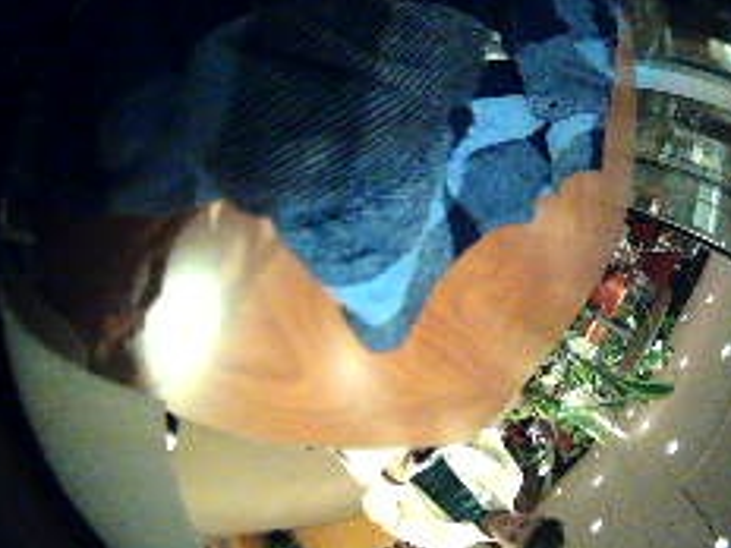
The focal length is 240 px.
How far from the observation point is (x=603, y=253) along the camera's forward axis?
29.4 centimetres

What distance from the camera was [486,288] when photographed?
0.151 metres

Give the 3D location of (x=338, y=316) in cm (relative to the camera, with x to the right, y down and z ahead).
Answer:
(-1.3, 1.9, 11.0)

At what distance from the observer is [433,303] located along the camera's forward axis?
134 millimetres

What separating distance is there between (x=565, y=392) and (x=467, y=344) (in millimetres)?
883

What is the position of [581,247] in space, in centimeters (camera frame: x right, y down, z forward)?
(26.6, -2.9, 21.5)

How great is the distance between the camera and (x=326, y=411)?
0.461 feet

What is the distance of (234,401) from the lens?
4.27 inches

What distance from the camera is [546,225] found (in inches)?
6.00

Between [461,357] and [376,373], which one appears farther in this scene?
[461,357]

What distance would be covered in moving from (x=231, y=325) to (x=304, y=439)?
10.8 cm

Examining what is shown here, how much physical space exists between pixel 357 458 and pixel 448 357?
601 mm

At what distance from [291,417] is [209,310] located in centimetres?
8.5

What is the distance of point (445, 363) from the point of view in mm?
175

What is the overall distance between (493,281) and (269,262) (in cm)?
14.2

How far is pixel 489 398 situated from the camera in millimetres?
291

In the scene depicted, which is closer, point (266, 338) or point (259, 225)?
point (259, 225)

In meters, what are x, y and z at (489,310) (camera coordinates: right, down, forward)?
(0.096, 0.030, 0.168)

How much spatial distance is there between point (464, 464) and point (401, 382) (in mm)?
789

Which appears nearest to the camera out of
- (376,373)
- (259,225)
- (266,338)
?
(259,225)

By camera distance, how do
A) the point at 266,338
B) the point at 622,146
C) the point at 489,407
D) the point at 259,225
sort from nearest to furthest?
the point at 259,225 → the point at 266,338 → the point at 622,146 → the point at 489,407

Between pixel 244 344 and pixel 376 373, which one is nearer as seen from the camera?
pixel 244 344

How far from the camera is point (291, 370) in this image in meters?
0.114
